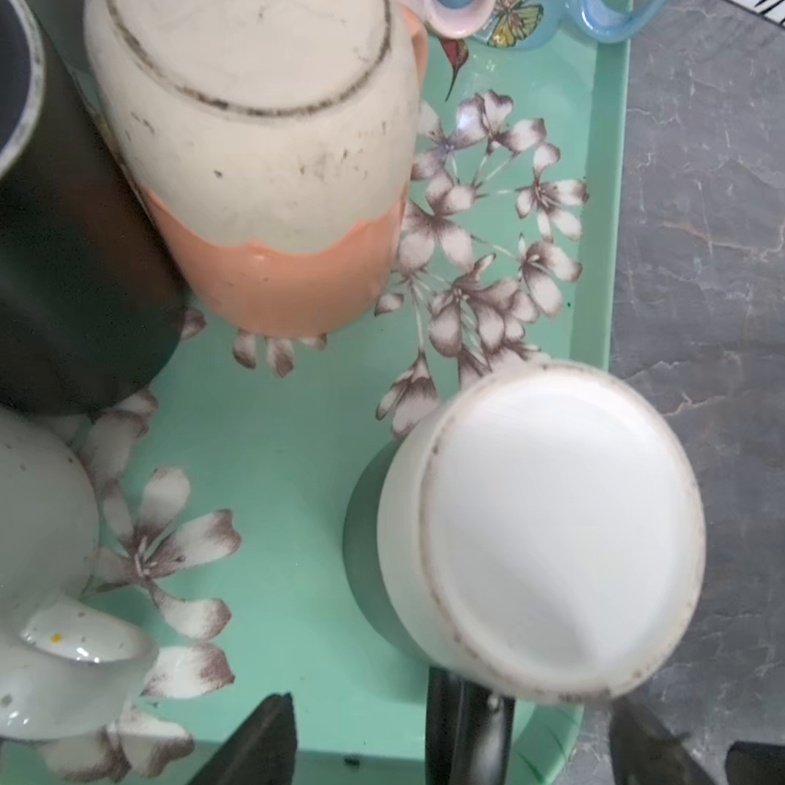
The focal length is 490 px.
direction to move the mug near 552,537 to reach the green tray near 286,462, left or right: left
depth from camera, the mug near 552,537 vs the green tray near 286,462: closer
